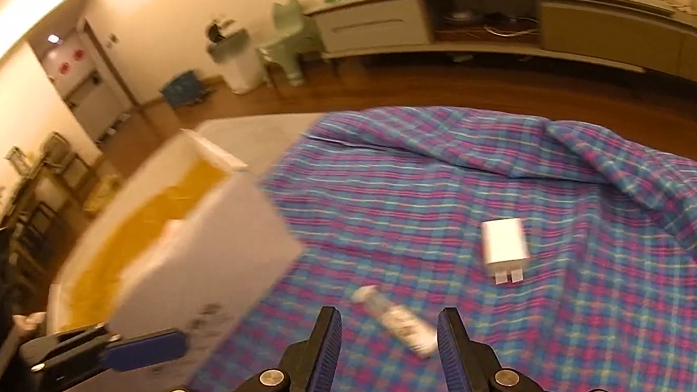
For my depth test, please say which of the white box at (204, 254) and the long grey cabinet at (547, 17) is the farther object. the long grey cabinet
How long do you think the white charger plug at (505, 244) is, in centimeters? approximately 5.2 centimeters
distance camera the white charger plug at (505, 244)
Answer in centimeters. approximately 24.0 centimeters
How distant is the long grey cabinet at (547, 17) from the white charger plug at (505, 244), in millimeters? approximately 1125 millimeters
